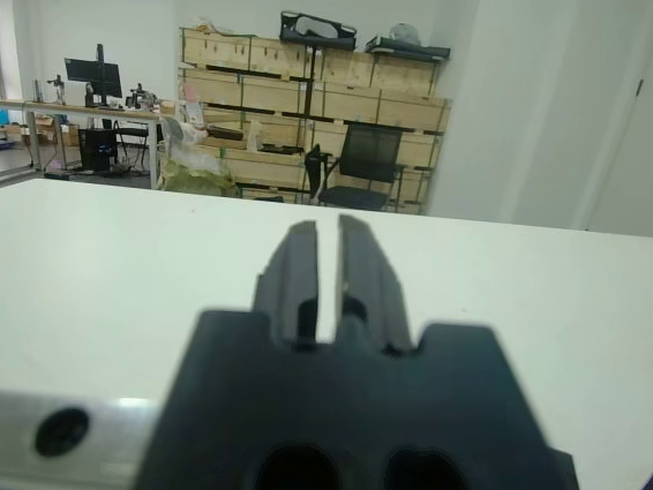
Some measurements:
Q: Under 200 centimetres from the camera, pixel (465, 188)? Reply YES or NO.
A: NO
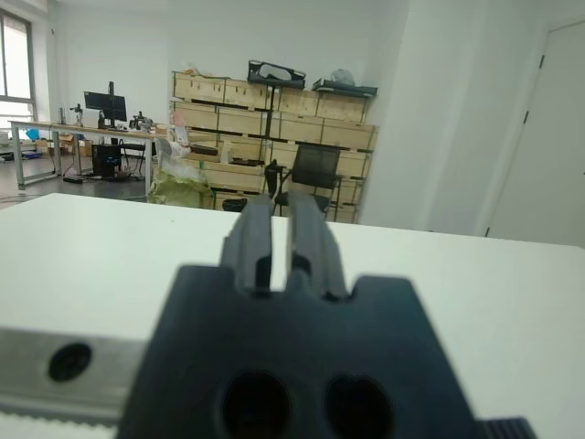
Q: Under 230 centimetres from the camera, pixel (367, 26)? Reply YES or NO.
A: NO
